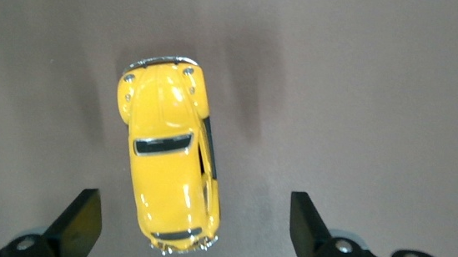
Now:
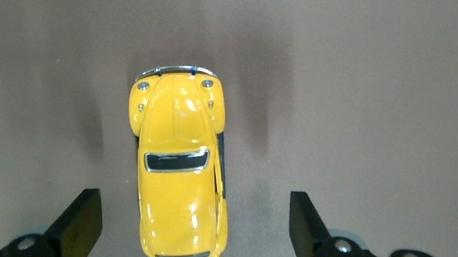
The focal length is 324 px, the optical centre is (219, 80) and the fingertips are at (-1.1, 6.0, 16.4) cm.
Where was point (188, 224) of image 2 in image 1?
[178, 203]
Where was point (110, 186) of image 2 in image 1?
[110, 175]
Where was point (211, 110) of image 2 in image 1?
[193, 96]
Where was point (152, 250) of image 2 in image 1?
[148, 229]
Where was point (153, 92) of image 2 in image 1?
[138, 83]
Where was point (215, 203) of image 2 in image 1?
[202, 181]
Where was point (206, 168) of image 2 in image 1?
[190, 149]
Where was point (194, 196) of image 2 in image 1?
[180, 175]
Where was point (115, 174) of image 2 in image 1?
[114, 164]
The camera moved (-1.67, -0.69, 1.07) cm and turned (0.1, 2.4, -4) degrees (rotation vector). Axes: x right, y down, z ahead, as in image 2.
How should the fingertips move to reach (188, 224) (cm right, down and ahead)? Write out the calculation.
Same point in image 1: (178, 203)
Lens distortion: small
With the camera's turn undone = (178, 203) rotated by (-0.1, -2.4, 4) degrees = (156, 201)
Shift in x = 156 − 188 = -32 px
Pixels from centre = 156 − 219 = -63 px
Depth = (focal length × move right − pixels from centre × move ahead) / shift = (324 × (-1.67) − (-63) × 1.07) / (-32) = (-541.08 − (-67.41)) / (-32) = -473.67 / (-32) = 14.8 cm
Right of the camera = (x − centre x) × depth / focal length = (188 − 219) × 14.8 / 324 = -1.4 cm
Down from the camera = (y − centre y) × depth / focal length = (224 − 80) × 14.8 / 324 = 6.6 cm
From the fingertips = (right, down, depth) − fingertips = (-1.4, 6.6, 14.8) − (-1.1, 6.0, 16.4) = (-0.3, 0.6, -1.6) cm
Is that point where the fingertips would close? yes
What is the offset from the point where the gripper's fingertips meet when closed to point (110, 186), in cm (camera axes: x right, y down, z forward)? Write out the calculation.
Same point in image 1: (110, 175)
Lens distortion: small
With the camera's turn undone = (110, 175) rotated by (-0.1, -2.4, 4) degrees = (88, 169)
Shift in x = 88 − 110 = -22 px
Pixels from centre = 88 − 219 = -131 px
Depth = (focal length × move right − pixels from centre × move ahead) / shift = (324 × (-1.67) − (-131) × 1.07) / (-22) = (-541.08 − (-140.17)) / (-22) = -400.91 / (-22) = 18.2 cm
Right of the camera = (x − centre x) × depth / focal length = (110 − 219) × 18.2 / 324 = -6.1 cm
Down from the camera = (y − centre y) × depth / focal length = (186 − 80) × 18.2 / 324 = 6.0 cm
From the fingertips = (right, down, depth) − fingertips = (-6.1, 6.0, 18.2) − (-1.1, 6.0, 16.4) = (-5.0, 0.0, 1.8) cm
Is that point where the fingertips would close? no
